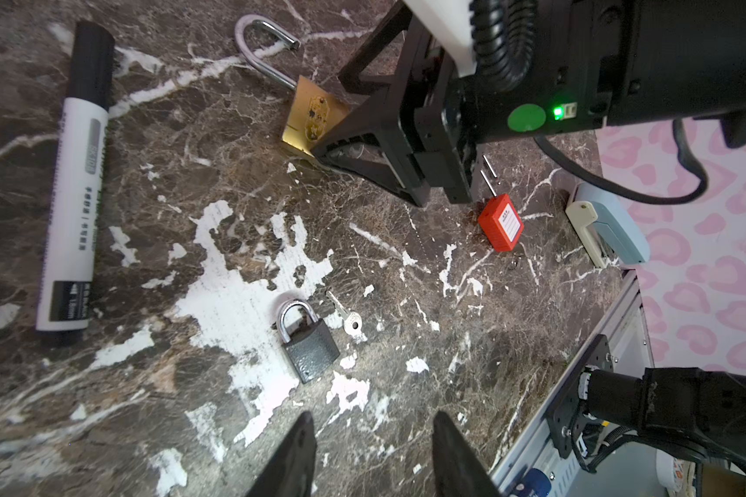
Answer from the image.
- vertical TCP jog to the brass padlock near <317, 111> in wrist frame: 83 millimeters up
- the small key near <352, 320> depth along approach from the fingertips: 123 millimeters
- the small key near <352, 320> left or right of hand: left
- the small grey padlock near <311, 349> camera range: 196 millimeters
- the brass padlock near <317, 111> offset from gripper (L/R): 34 millimeters left
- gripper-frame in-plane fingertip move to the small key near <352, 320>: 12 millimeters left, 53 millimeters down
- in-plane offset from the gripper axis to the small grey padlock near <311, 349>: 38 millimeters left, 49 millimeters down
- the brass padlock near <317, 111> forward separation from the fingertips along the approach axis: 160 millimeters
